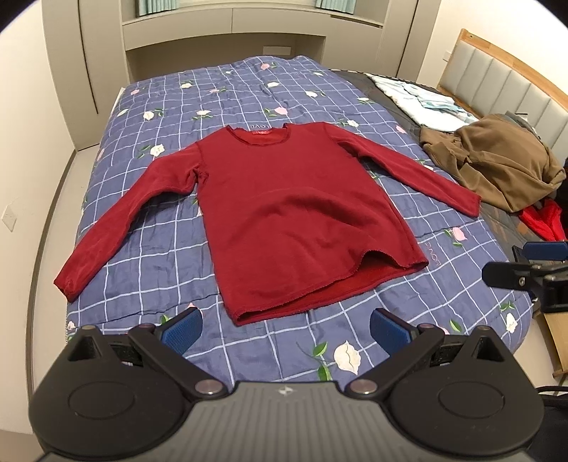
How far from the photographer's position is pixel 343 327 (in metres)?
0.392

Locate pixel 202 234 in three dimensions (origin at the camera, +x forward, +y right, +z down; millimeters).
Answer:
(461, -155, -23)

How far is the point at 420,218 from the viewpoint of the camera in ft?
1.752

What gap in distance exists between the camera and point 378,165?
634 mm

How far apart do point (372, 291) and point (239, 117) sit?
0.633 meters

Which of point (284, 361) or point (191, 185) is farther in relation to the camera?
point (191, 185)

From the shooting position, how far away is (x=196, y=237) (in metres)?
0.456

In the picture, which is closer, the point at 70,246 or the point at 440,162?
the point at 440,162

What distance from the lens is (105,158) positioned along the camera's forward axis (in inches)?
23.12

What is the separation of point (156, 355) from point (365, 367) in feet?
1.149

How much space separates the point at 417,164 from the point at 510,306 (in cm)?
44.3

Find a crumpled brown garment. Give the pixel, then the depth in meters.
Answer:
(497, 160), 0.681 meters

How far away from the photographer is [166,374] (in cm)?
6.4

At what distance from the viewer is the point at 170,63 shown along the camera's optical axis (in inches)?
59.45

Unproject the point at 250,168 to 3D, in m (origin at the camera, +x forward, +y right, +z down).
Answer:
(0.573, -0.084, -0.177)

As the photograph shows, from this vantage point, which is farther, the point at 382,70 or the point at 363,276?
the point at 382,70

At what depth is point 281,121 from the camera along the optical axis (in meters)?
0.740

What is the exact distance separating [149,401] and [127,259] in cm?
43.5

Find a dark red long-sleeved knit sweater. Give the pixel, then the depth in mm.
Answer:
(295,217), 487 mm
